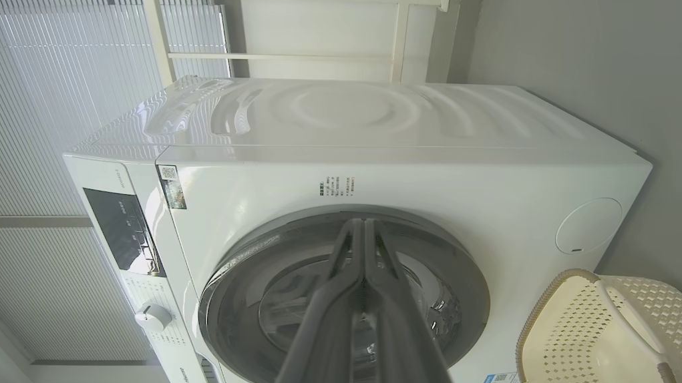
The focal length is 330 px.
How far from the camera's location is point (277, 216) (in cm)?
47.2

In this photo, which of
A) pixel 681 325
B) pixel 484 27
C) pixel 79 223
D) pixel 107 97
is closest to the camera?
pixel 681 325

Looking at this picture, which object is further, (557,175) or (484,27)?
(484,27)

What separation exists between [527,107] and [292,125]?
509 millimetres

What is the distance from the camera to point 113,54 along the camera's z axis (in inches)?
54.45

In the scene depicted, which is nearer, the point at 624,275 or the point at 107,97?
the point at 624,275

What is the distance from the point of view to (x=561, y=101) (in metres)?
0.679

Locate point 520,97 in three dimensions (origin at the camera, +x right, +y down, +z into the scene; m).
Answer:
(0.427, -0.225, 0.766)

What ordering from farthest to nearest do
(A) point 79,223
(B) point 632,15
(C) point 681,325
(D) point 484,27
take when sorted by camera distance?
(A) point 79,223, (D) point 484,27, (B) point 632,15, (C) point 681,325

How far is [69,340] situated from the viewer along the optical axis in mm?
2235

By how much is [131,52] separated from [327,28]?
82.5 centimetres

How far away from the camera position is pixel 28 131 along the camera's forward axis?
153.6cm

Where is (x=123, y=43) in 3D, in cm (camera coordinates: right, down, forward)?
(-88.8, -60.3, 136.8)

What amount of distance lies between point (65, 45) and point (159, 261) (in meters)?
1.400

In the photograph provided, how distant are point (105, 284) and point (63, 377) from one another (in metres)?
0.893

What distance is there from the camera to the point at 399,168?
17.21 inches

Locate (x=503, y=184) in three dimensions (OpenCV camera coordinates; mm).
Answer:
(229, -10, 454)

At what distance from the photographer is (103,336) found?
7.304ft

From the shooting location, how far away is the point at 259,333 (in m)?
0.586

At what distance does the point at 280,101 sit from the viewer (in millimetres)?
661

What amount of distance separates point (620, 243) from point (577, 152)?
19.1 cm

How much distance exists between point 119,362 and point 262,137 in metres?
2.695

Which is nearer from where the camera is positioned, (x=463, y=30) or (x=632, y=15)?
(x=632, y=15)
